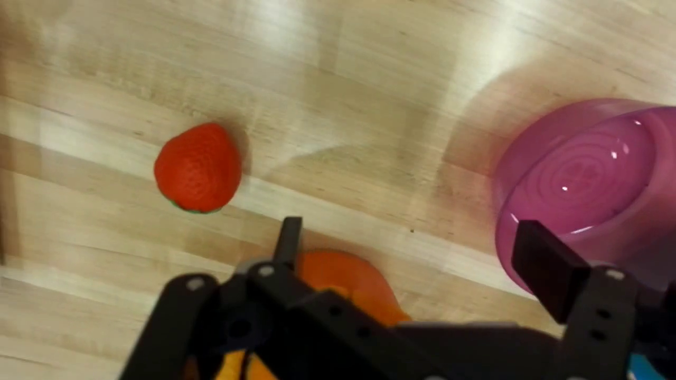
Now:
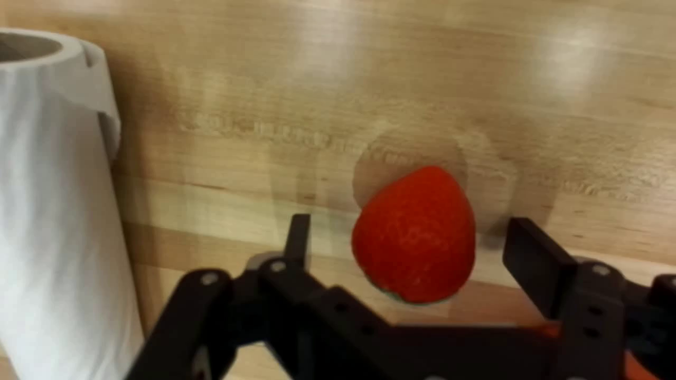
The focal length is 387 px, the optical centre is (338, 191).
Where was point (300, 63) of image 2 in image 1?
[130, 34]
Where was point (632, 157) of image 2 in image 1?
[347, 141]
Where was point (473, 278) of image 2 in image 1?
[257, 212]
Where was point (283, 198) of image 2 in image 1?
[117, 131]
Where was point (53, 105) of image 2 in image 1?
out of view
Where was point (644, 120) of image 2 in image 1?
[351, 118]
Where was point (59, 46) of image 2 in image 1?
out of view
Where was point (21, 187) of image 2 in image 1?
out of view
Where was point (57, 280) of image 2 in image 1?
out of view
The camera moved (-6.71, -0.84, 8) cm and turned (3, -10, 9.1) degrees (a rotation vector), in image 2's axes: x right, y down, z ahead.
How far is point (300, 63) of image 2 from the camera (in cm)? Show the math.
Same point in image 1: (130, 34)
Lens distortion: small
Corrected for the turn = (130, 34) rotated by (-3, 10, -9.1) degrees = (195, 94)
Parallax in x = 195 - 300 = -105 px
Pixels from centre = 195 - 338 = -143 px
Depth = (focal length * move right - pixels from centre * move ahead) / parallax = (387 * (-6.71) - (-143) * 8) / (-105) = (-2596.77 - (-1144)) / (-105) = -1452.77 / (-105) = 13.8 cm
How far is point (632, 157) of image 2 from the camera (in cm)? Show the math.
Same point in image 1: (347, 141)
Lens distortion: small
Corrected for the turn = (347, 141) rotated by (-3, 10, -9.1) degrees = (408, 155)
Parallax in x = 408 - 632 = -224 px
Pixels from centre = 408 - 338 = 70 px
Depth = (focal length * move right - pixels from centre * move ahead) / parallax = (387 * (-6.71) - 70 * 8) / (-224) = (-2596.77 - 560) / (-224) = -3156.77 / (-224) = 14.1 cm
